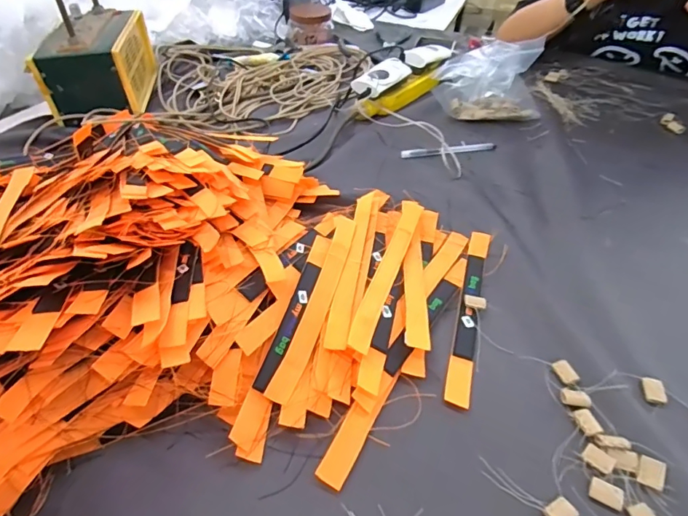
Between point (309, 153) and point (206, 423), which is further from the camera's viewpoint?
point (309, 153)

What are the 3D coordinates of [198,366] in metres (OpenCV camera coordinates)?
(-0.118, 0.087, 0.357)

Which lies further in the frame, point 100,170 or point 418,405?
point 100,170

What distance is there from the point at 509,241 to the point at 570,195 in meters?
0.132

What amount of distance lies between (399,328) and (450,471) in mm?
120

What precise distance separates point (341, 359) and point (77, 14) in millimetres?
684

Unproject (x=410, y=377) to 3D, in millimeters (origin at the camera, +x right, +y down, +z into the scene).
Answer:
(54, 102, 404)

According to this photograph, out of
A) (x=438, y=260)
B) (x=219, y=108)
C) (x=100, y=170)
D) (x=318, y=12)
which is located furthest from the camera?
(x=318, y=12)

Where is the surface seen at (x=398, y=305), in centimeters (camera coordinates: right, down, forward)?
(4.9, 4.4, 44.0)

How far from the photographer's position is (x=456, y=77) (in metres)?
0.725

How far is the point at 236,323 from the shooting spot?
0.378 metres

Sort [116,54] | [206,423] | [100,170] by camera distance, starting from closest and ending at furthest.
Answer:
[206,423]
[100,170]
[116,54]

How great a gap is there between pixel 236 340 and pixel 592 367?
0.308 metres

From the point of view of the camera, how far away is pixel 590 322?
0.462 metres

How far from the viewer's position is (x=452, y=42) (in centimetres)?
93.3

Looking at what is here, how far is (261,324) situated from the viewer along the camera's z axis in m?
0.393

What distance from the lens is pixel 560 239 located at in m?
0.539

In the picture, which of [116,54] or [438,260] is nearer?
[438,260]

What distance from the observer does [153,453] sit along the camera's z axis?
0.339 m

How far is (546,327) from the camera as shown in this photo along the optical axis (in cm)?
45.6

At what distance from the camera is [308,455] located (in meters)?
0.352

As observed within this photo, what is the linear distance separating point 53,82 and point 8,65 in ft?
0.413

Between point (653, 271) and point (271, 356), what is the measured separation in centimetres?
41.2
